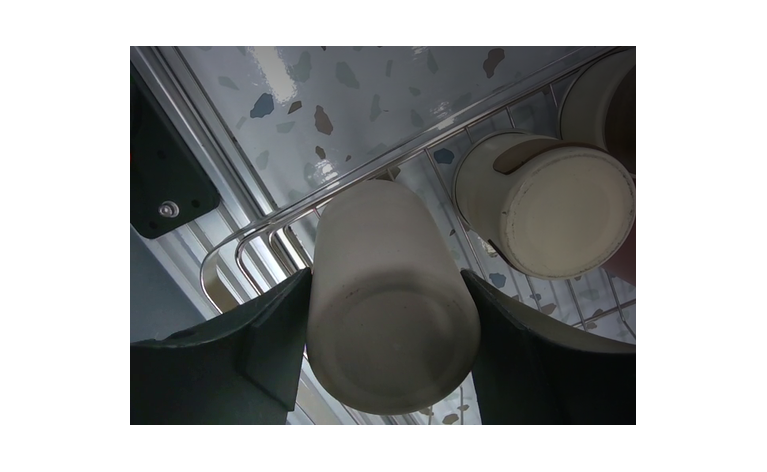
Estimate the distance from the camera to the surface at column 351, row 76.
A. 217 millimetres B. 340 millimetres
A.
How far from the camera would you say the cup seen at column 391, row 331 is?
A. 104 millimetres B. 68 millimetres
A.
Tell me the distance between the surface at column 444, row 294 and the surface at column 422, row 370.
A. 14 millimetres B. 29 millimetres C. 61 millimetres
B.
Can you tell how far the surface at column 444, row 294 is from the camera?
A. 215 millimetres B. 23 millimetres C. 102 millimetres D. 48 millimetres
C.
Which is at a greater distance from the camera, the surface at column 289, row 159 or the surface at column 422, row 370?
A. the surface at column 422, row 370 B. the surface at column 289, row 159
B.
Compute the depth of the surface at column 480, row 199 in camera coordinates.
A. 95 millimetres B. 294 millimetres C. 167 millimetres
C.
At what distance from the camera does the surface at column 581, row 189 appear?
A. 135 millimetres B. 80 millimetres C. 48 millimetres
A.
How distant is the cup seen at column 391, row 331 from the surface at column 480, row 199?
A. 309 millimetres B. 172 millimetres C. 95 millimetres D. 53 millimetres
C.
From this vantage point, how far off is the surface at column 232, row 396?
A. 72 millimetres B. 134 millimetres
A.
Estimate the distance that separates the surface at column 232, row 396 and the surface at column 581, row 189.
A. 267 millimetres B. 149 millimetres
B.
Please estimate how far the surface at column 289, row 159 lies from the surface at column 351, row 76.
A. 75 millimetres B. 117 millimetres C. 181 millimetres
A.
